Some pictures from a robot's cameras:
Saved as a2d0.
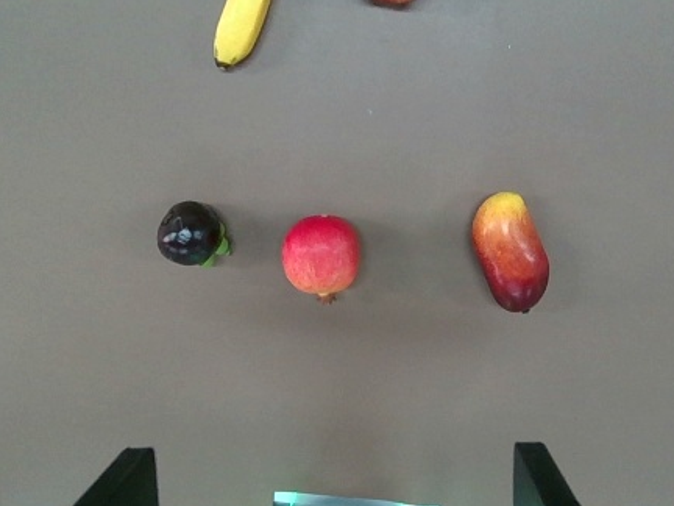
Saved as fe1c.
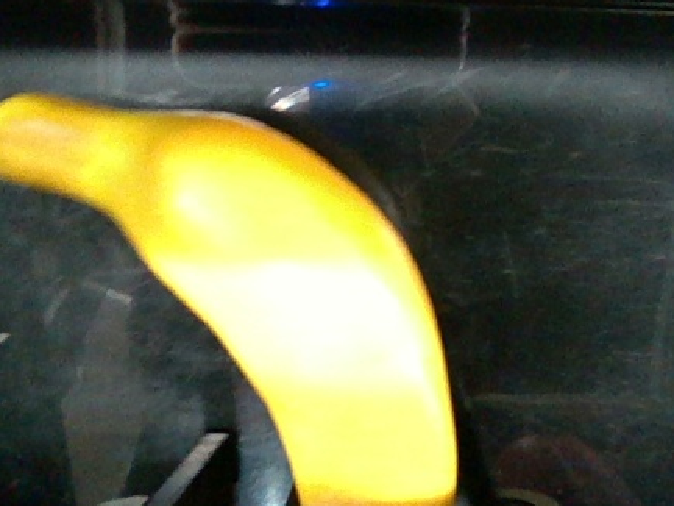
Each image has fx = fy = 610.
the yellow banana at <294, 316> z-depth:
4.2 in.
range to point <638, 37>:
4.8 in.
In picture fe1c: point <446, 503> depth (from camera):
4.7 in.
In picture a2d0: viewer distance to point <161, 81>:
23.3 in.
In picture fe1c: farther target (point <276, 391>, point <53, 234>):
Point <53, 234>.
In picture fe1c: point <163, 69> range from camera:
5.0 in.
